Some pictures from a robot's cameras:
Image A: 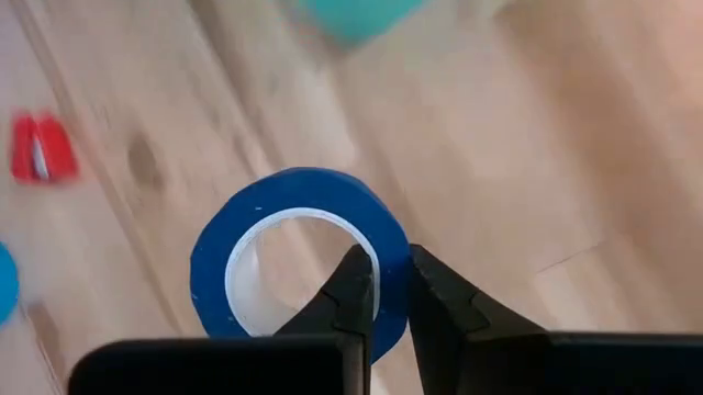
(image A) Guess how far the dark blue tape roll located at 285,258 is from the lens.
7.4 inches
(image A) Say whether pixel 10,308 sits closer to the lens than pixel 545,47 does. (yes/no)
no
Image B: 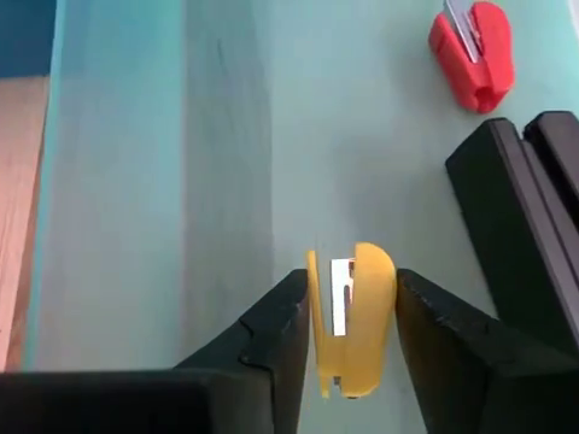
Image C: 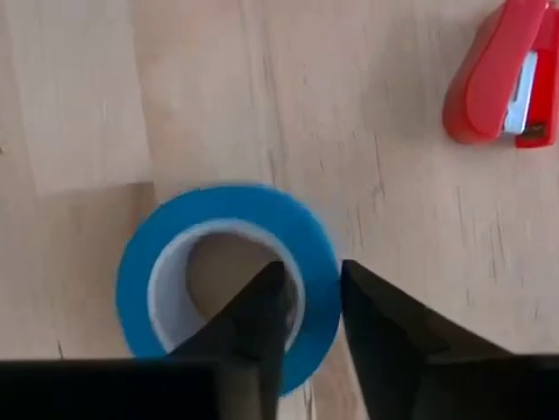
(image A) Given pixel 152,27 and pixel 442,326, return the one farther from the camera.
pixel 152,27
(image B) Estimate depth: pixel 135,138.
6.2 inches
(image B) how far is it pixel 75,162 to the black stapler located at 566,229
6.8 inches
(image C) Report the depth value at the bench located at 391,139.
4.6 inches
